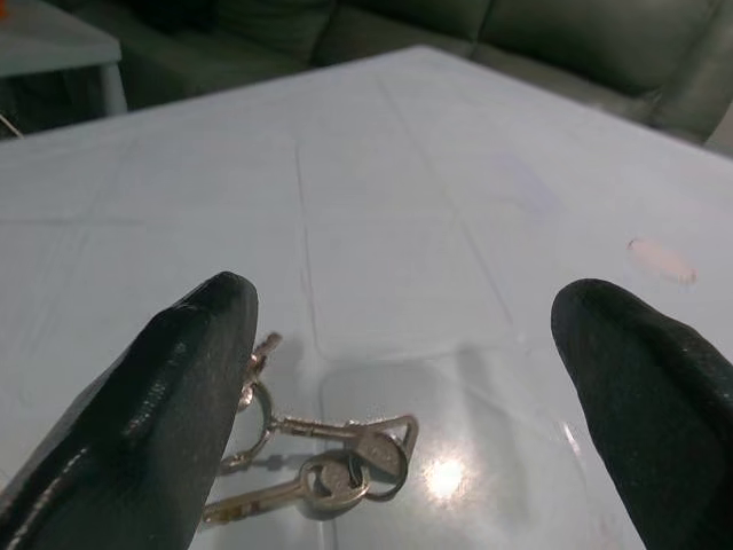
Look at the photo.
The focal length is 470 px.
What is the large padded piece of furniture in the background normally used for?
It is a couch, normally used for sitting or lounging on.

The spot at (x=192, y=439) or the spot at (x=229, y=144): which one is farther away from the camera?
the spot at (x=229, y=144)

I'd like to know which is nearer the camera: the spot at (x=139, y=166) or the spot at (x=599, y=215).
the spot at (x=139, y=166)

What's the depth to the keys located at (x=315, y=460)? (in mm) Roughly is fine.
170 millimetres

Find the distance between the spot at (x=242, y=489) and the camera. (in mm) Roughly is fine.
158 millimetres

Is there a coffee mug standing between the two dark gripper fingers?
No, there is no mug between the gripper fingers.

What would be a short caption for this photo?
Gripper over keys on a table

